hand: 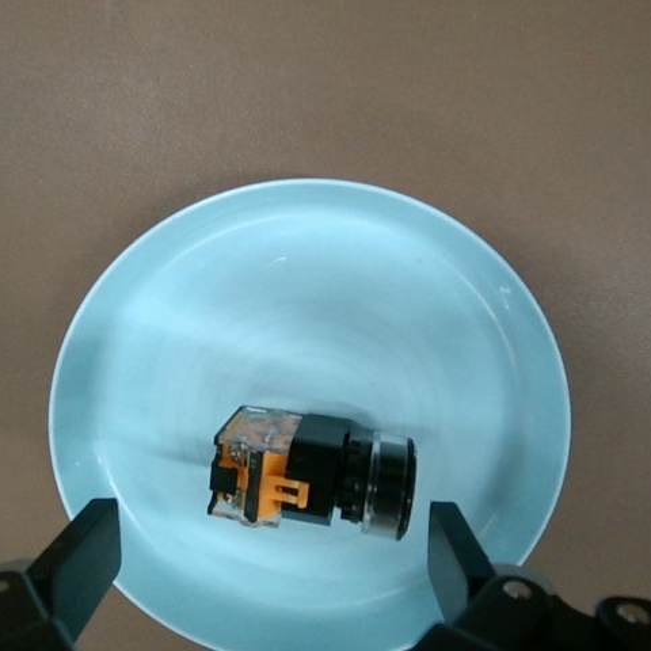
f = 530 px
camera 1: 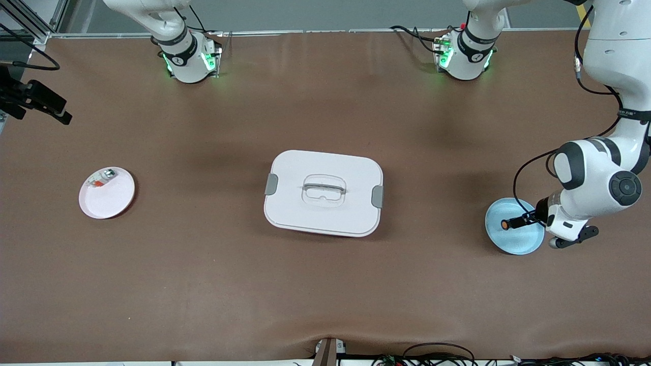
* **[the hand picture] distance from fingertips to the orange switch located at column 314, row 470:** 2cm
